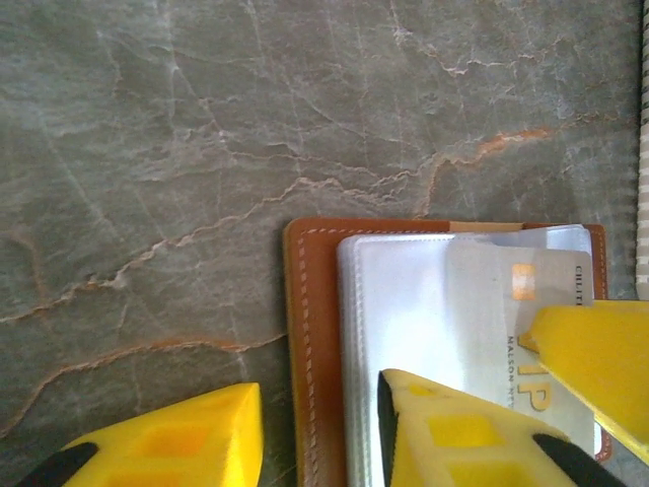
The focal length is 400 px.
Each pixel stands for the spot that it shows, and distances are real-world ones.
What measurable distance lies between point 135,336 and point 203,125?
0.05 m

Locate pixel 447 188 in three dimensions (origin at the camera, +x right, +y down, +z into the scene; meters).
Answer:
(0.043, -0.019, 0.134)

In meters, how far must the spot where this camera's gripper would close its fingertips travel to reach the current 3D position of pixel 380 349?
0.02

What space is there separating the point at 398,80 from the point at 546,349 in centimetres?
9.1

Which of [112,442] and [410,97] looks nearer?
[112,442]

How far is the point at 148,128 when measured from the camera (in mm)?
84

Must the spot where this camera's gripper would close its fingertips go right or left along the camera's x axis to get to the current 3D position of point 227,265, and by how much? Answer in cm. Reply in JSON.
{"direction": "left", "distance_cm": 2.2}

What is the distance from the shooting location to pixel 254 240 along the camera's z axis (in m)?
0.10

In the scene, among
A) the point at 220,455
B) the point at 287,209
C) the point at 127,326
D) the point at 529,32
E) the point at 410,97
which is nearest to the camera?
the point at 220,455

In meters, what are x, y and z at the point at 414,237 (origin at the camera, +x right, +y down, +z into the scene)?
(0.025, -0.002, 0.107)

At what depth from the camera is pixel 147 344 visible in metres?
0.08

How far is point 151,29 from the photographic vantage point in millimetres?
85

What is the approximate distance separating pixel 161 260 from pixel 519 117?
0.15 m

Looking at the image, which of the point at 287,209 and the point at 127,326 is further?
the point at 287,209

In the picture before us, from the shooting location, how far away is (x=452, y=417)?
7.0 centimetres

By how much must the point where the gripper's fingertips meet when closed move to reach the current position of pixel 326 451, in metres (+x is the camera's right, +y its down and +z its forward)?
(0.000, 0.015, 0.001)

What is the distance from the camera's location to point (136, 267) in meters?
0.08

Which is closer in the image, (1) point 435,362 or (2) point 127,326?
(2) point 127,326

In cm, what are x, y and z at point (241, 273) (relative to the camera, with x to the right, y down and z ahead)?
(-1.8, 0.7, 9.3)

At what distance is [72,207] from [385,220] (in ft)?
0.25

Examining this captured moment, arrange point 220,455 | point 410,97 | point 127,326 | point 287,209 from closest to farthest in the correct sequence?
point 220,455 < point 127,326 < point 287,209 < point 410,97

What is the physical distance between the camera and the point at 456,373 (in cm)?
11.2

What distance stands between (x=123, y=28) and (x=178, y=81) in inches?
0.56

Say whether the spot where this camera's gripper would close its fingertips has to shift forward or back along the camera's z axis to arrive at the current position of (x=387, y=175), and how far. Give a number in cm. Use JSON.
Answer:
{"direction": "forward", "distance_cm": 2.6}

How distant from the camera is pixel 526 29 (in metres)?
0.17

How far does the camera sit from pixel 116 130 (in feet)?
0.26

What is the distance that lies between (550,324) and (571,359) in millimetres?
12
